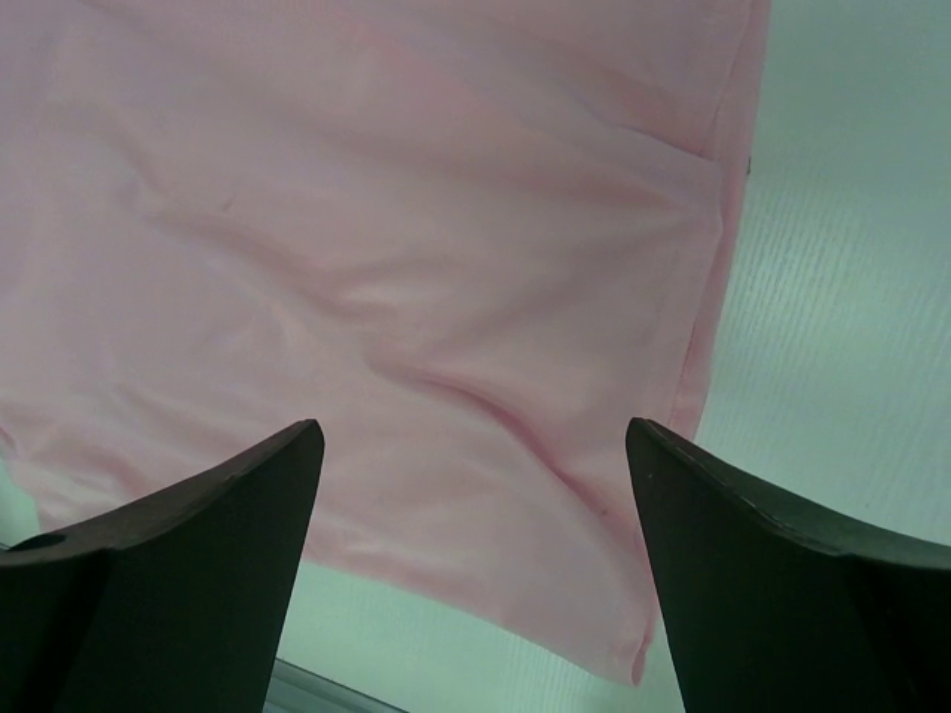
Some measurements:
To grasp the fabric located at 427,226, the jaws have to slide left.
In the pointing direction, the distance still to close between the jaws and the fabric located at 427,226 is 18.2 cm.
